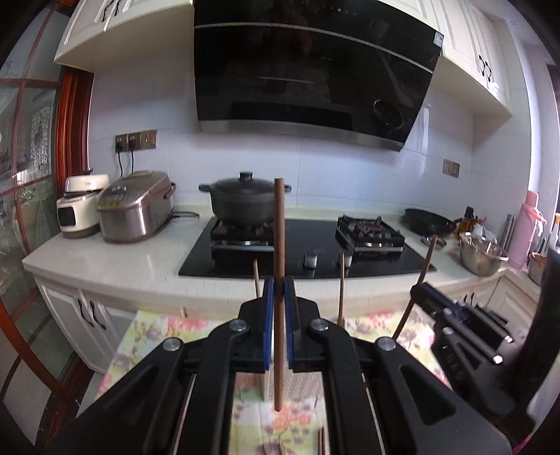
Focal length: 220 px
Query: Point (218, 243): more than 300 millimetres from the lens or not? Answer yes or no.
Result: yes
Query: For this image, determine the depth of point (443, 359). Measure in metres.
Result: 0.084 metres
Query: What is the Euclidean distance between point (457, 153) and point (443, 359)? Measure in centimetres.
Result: 146.1 centimetres
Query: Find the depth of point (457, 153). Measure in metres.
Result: 0.956 metres
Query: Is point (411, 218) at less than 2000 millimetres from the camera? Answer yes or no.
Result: yes
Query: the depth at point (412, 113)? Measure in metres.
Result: 0.688 metres
